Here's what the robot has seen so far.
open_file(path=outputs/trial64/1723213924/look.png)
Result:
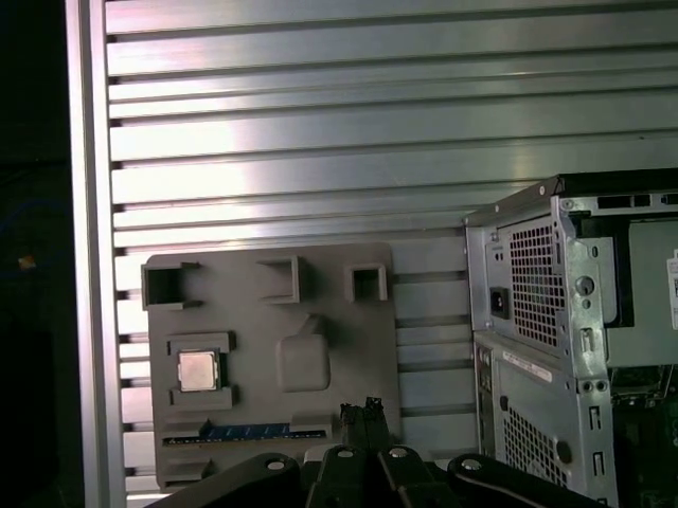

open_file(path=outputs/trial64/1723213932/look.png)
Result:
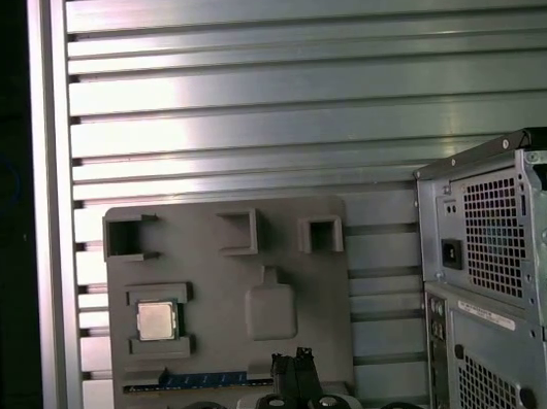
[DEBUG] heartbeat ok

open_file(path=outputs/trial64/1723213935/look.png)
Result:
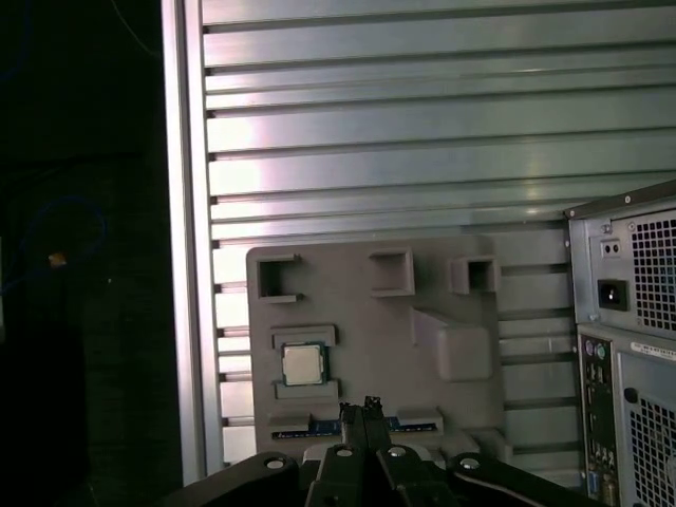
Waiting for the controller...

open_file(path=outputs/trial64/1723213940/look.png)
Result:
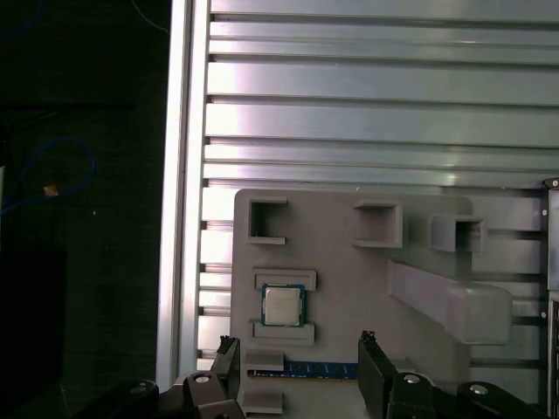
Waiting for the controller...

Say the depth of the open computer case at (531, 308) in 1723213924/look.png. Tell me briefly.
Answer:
28.6 cm or so.
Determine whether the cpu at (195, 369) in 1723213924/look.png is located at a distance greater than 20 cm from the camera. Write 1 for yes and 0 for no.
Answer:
1
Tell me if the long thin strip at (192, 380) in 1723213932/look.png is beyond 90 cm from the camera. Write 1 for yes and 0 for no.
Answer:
0
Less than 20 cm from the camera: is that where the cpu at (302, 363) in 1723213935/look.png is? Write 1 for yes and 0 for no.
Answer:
0
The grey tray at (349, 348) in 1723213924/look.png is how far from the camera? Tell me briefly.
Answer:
The depth is 37.1 cm.
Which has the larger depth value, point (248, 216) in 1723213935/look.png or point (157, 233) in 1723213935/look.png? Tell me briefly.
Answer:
Farther: point (157, 233) in 1723213935/look.png
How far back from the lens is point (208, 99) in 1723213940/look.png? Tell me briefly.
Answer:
Roughly 32.8 cm.
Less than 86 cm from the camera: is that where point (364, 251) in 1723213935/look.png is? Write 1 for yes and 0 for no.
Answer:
1
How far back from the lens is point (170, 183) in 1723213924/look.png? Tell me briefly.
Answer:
Estimated at 38.3 cm.
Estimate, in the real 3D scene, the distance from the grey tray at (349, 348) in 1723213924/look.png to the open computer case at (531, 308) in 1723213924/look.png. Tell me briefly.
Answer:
I'd say 15.6 cm.
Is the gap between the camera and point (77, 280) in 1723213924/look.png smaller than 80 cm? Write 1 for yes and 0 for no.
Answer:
1
